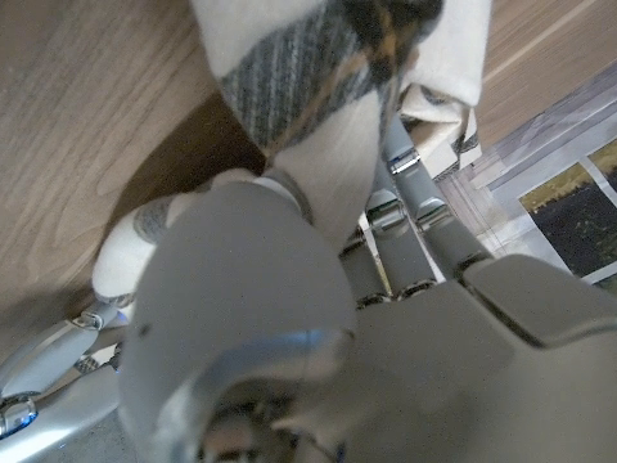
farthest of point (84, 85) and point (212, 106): point (212, 106)
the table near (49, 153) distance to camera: 17.3 cm
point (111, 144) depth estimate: 18.1 cm
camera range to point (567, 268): 33.0 cm
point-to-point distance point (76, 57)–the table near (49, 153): 5.8 cm
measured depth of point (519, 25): 22.4 cm
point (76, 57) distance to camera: 14.2 cm
